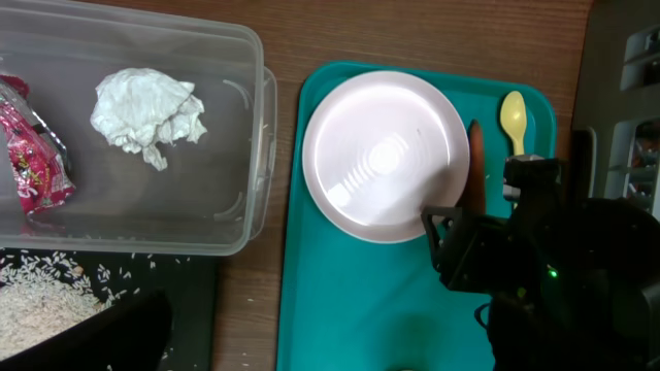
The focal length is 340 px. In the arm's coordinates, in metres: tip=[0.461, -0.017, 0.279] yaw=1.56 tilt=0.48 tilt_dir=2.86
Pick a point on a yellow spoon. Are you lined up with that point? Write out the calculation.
Yellow spoon: at (512, 112)
Going straight down, the gripper lands at: (294, 217)
Offset right in the image ≈ 0.249 m
Offset up in the image ≈ 0.123 m
Image right, in the arm's axes = (cos(yaw), sin(yaw)) = (cos(1.56), sin(1.56)) = (0.011, 1.000)
Image up, in the arm's axes = (-sin(yaw), cos(yaw)) = (-1.000, 0.011)
Move = offset right * image right + offset up * image up = 0.249 * (0.011, 1.000) + 0.123 * (-1.000, 0.011) = (-0.120, 0.250) m
Goal = tip + move = (0.461, -0.017) + (-0.120, 0.250) = (0.341, 0.233) m
Length of the move = sqrt((-0.120)^2 + 0.250^2) = 0.277 m
Lined up (within 0.02 m)? 0.277 >= 0.02, so no
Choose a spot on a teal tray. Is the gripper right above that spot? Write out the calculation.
Teal tray: at (372, 317)
Going straight down, the gripper lands at: (294, 217)
Offset right in the image ≈ 0.091 m
Offset up in the image ≈ -0.116 m
Image right, in the arm's axes = (cos(yaw), sin(yaw)) = (cos(1.56), sin(1.56)) = (0.011, 1.000)
Image up, in the arm's axes = (-sin(yaw), cos(yaw)) = (-1.000, 0.011)
Move = offset right * image right + offset up * image up = 0.091 * (0.011, 1.000) + (-0.116) * (-1.000, 0.011) = (0.117, 0.090) m
Goal = tip + move = (0.461, -0.017) + (0.117, 0.090) = (0.578, 0.073) m
Length of the move = sqrt(0.117^2 + 0.090^2) = 0.148 m
Lined up (within 0.02 m)? 0.148 >= 0.02, so no
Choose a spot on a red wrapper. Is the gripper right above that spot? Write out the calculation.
Red wrapper: at (44, 186)
Going straight down, the gripper lands at: (294, 217)
Offset right in the image ≈ -0.229 m
Offset up in the image ≈ 0.031 m
Image right, in the arm's axes = (cos(yaw), sin(yaw)) = (cos(1.56), sin(1.56)) = (0.011, 1.000)
Image up, in the arm's axes = (-sin(yaw), cos(yaw)) = (-1.000, 0.011)
Move = offset right * image right + offset up * image up = -0.229 * (0.011, 1.000) + 0.031 * (-1.000, 0.011) = (-0.034, -0.229) m
Goal = tip + move = (0.461, -0.017) + (-0.034, -0.229) = (0.427, -0.246) m
Length of the move = sqrt((-0.034)^2 + (-0.229)^2) = 0.232 m
Lined up (within 0.02 m)? 0.232 >= 0.02, so no
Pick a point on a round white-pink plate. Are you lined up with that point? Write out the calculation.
Round white-pink plate: at (386, 148)
Going straight down, the gripper lands at: (294, 217)
Offset right in the image ≈ 0.102 m
Offset up in the image ≈ 0.078 m
Image right, in the arm's axes = (cos(yaw), sin(yaw)) = (cos(1.56), sin(1.56)) = (0.011, 1.000)
Image up, in the arm's axes = (-sin(yaw), cos(yaw)) = (-1.000, 0.011)
Move = offset right * image right + offset up * image up = 0.102 * (0.011, 1.000) + 0.078 * (-1.000, 0.011) = (-0.077, 0.103) m
Goal = tip + move = (0.461, -0.017) + (-0.077, 0.103) = (0.384, 0.086) m
Length of the move = sqrt((-0.077)^2 + 0.103^2) = 0.129 m
Lined up (within 0.02 m)? 0.129 >= 0.02, so no
